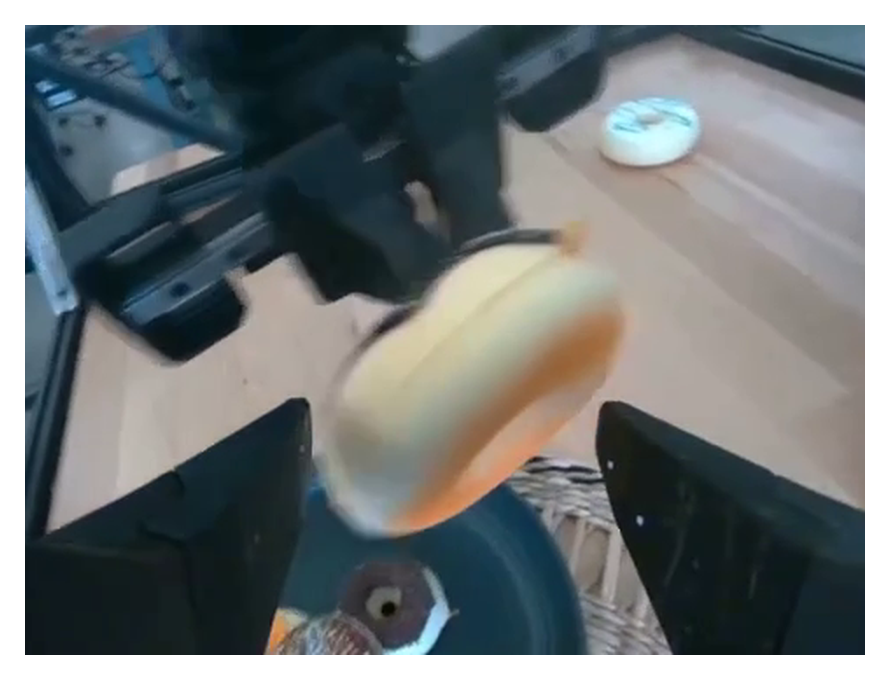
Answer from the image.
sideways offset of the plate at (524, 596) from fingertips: right by 0.041m
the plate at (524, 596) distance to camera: 0.252m
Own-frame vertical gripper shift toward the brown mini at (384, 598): down
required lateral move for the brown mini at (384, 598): left
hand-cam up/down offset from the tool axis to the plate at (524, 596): down by 0.140m
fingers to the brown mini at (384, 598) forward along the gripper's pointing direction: 0.102m
